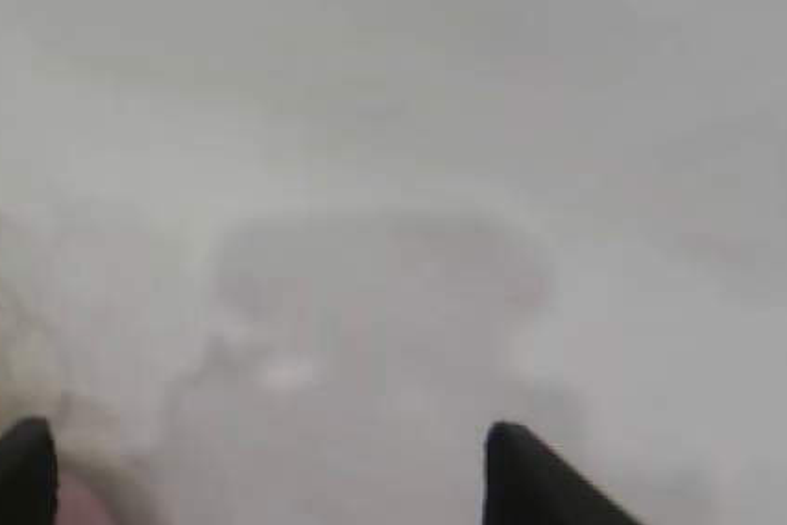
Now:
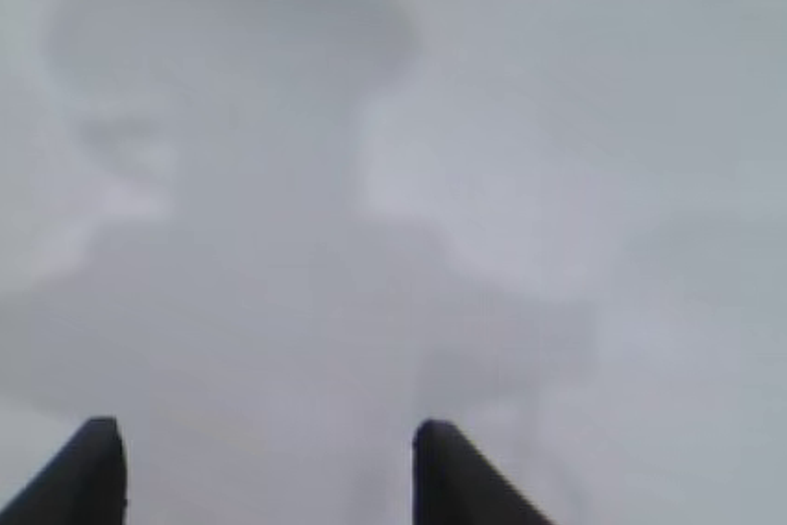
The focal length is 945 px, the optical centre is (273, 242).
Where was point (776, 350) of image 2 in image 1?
out of view
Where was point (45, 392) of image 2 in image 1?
[217, 422]
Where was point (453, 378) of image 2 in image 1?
[625, 424]
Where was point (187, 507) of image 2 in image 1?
out of view
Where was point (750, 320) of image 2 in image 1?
out of view
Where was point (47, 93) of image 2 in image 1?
[231, 148]
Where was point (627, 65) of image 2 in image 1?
[784, 116]
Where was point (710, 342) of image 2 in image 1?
out of view
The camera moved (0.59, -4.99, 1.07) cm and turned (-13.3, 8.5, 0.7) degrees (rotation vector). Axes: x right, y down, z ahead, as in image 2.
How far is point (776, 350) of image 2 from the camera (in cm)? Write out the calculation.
Match in image 1: out of view, so can't triangulate
Estimated depth ≈ 25.8 cm
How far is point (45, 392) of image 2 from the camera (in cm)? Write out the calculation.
Match in image 1: (217, 422)
Lens distortion: small
Without the rotation = (217, 422) rotated by (13.3, -8.5, -0.7) degrees = (76, 203)
Disparity in y = 203 - 392 = -189 px
Pixels from centre = 203 - 242 = -39 px
Depth = (focal length * move down - pixels from centre * move ahead) / disparity = (945 * (-4.99) - (-39) * 1.07) / (-189) = (-4715.55 - (-41.73)) / (-189) = -4673.82 / (-189) = 24.7 cm
